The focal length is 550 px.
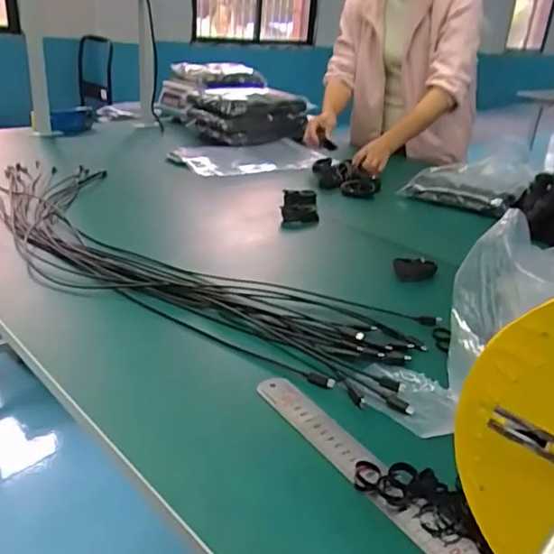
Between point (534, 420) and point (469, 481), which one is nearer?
point (534, 420)

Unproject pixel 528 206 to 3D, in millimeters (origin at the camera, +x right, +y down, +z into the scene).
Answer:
(495, -140, 1088)

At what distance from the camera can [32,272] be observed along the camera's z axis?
0.77m

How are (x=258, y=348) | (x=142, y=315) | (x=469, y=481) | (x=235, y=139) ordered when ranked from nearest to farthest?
(x=469, y=481) < (x=258, y=348) < (x=142, y=315) < (x=235, y=139)

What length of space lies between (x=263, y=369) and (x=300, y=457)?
126 mm

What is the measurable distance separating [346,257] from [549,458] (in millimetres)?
633

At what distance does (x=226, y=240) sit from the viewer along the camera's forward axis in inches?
38.42

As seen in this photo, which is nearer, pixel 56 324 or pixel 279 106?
pixel 56 324

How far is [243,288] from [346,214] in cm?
46.1

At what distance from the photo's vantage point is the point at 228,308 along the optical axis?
27.13 inches

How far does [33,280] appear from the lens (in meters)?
0.76

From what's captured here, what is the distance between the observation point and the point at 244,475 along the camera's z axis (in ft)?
1.66

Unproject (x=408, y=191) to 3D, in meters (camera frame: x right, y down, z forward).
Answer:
(0.293, -0.190, 1.232)

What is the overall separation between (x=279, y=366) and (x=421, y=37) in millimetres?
1201

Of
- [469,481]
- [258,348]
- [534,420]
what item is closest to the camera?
[534,420]

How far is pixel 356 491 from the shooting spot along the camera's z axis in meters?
0.44

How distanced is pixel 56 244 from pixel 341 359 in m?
0.48

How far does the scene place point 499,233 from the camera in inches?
21.96

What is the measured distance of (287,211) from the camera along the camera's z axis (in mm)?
1059

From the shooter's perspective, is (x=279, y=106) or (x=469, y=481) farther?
(x=279, y=106)

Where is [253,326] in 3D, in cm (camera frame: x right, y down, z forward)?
(-2.9, 5.9, 66.2)

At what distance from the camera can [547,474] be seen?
26.6cm

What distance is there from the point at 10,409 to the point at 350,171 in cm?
130.8
